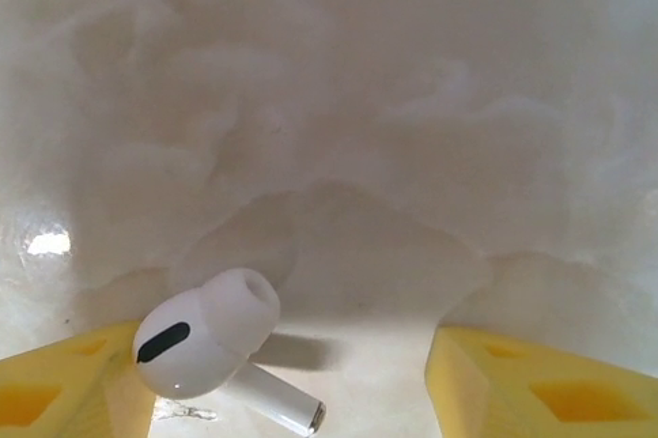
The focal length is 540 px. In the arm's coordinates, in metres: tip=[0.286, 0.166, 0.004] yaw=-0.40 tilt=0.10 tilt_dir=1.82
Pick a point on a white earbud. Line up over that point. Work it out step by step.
White earbud: pixel (197, 342)
Where the gripper would land: (296, 346)
Offset right in the image ≈ -0.014 m
Offset up in the image ≈ 0.012 m
Image right, in the arm's axes = (cos(yaw), sin(yaw)) = (cos(-0.40), sin(-0.40)) = (0.921, -0.389)
Image up, in the arm's axes = (-sin(yaw), cos(yaw)) = (0.389, 0.921)
Move = offset right × image right + offset up × image up = -0.014 × (0.921, -0.389) + 0.012 × (0.389, 0.921) = (-0.008, 0.016) m
Target = tip + move = (0.286, 0.166) + (-0.008, 0.016) = (0.278, 0.182) m
Length of the move = √((-0.008)² + 0.016²) = 0.018 m
Lined up before the move (within 0.02 m)? 0.018 < 0.02, so yes
